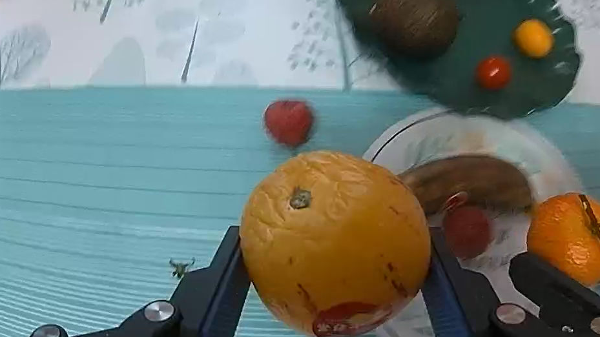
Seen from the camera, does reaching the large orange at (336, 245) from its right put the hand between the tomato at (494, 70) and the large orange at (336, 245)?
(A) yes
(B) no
(A) yes
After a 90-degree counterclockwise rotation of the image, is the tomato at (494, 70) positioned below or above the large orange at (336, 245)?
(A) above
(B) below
(A) above
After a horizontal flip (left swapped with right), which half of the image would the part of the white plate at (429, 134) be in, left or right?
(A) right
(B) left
(B) left
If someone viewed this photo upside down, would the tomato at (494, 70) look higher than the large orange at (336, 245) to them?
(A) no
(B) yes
(A) no
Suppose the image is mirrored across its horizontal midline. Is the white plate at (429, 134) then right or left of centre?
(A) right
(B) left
(A) right
